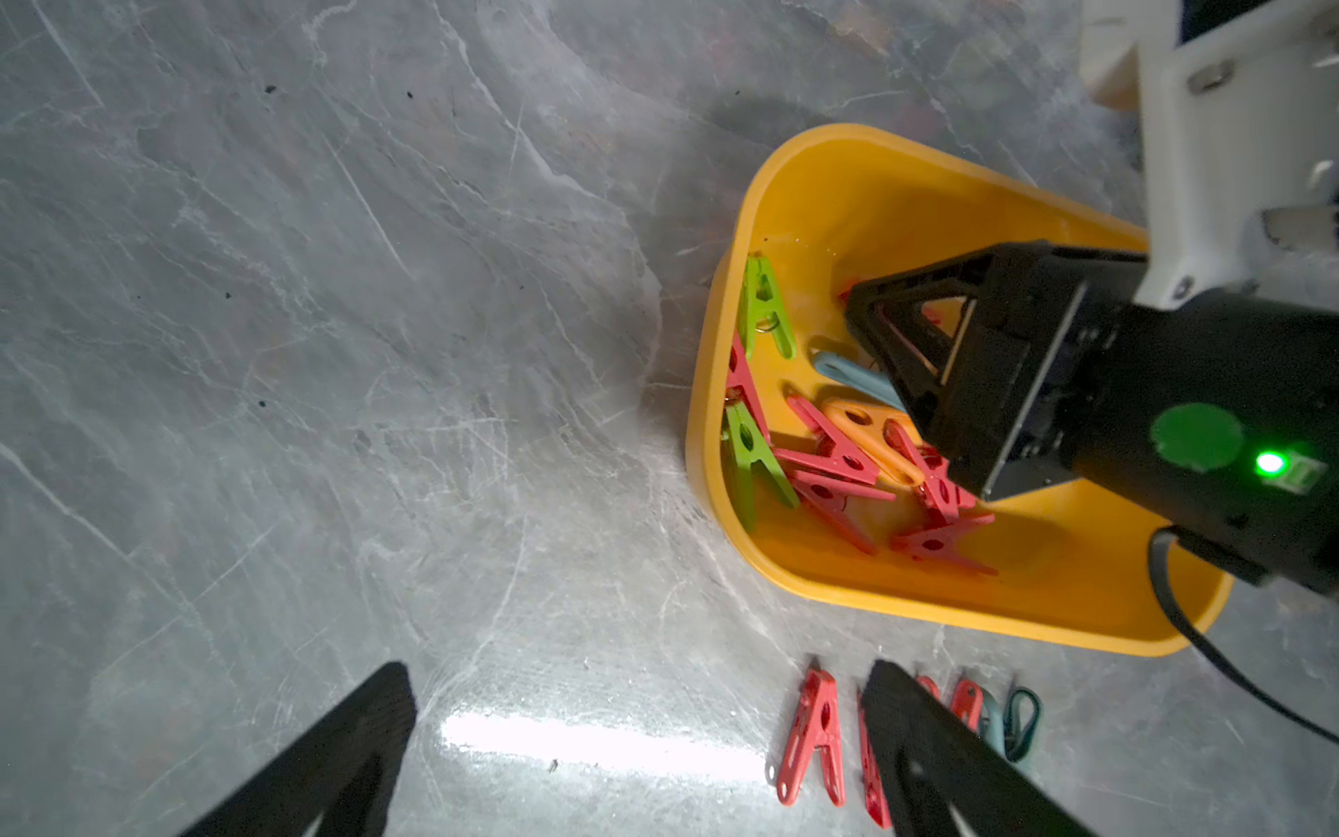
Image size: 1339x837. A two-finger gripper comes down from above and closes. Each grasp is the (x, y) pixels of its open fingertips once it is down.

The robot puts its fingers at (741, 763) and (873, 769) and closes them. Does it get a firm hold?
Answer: Yes

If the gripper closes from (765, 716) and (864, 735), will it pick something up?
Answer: Yes

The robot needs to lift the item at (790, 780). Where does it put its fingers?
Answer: [[767, 732], [854, 734]]

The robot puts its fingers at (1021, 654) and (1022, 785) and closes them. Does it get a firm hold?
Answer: Yes

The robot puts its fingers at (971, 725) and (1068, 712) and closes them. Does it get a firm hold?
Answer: No

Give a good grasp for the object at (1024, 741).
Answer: [[1010, 655], [1025, 783]]

